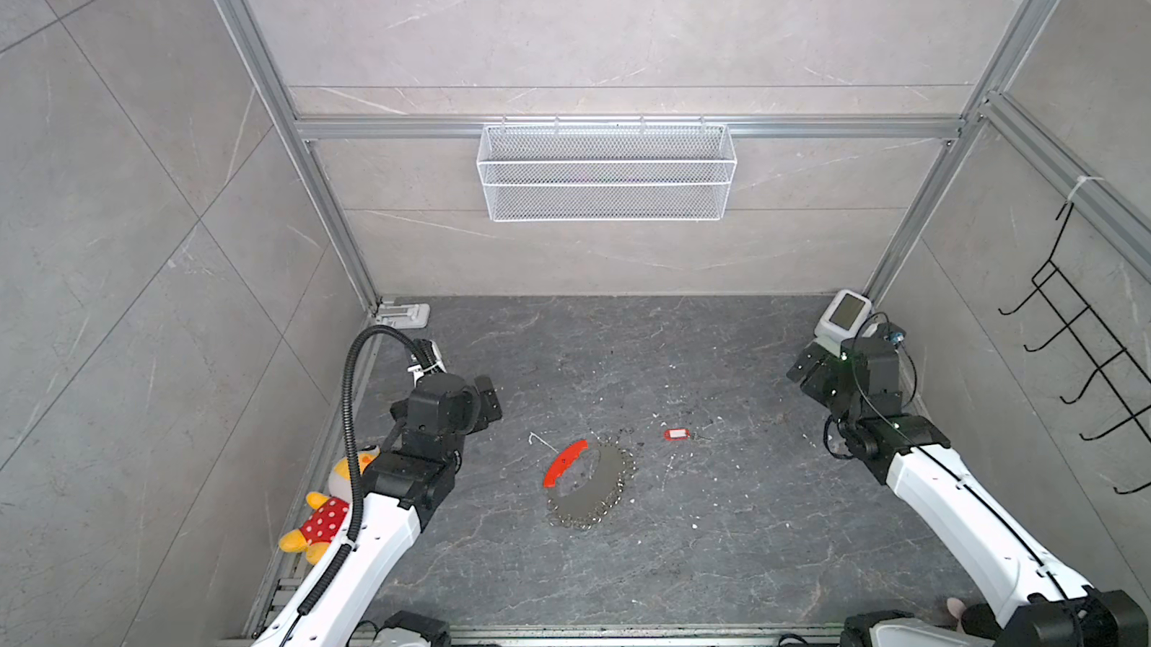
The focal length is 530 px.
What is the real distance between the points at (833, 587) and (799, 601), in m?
0.062
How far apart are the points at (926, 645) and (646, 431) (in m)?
0.539
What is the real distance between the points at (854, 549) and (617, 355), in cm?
56.0
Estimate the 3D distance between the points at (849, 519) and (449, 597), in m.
0.673
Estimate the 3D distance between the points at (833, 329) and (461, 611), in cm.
90.0
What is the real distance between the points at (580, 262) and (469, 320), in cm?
28.4
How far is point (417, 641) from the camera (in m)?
0.628
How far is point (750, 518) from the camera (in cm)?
90.4
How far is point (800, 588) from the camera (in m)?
0.830
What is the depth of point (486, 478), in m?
0.948
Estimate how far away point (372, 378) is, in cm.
109.6
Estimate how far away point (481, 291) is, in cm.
126.8
